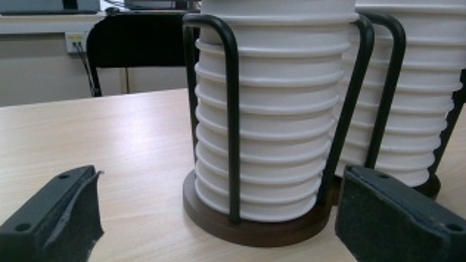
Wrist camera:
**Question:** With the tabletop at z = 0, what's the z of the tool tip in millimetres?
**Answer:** 78 mm

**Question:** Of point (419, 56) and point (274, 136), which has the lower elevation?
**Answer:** Point (274, 136)

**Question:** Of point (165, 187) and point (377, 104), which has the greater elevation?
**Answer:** Point (377, 104)

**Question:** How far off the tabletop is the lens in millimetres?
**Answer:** 137 mm

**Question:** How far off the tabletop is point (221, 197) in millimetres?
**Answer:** 25 mm

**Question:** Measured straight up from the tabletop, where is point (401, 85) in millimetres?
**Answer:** 90 mm

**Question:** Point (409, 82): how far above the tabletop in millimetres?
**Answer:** 92 mm

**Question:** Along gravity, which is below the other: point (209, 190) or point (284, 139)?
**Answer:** Point (209, 190)

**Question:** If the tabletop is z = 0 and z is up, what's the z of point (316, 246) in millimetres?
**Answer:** 0 mm

